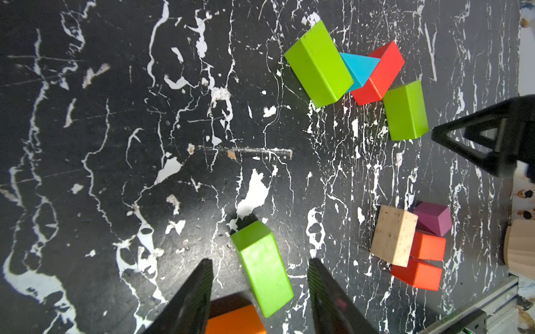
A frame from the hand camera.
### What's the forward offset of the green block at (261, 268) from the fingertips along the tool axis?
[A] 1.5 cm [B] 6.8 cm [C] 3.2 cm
C

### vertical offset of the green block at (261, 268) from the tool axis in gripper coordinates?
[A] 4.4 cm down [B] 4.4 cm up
A

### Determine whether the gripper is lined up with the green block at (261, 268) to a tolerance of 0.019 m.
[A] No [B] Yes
A

